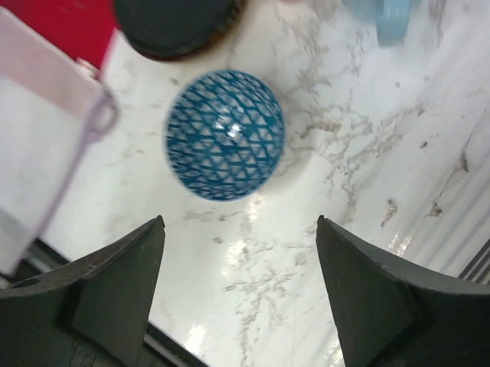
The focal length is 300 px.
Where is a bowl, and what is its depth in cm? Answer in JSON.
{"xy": [225, 134], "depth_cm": 30.8}
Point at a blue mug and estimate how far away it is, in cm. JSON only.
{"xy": [390, 14], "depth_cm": 22.1}
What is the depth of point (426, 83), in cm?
26.0
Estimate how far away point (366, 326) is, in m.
0.090
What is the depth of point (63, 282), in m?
0.074
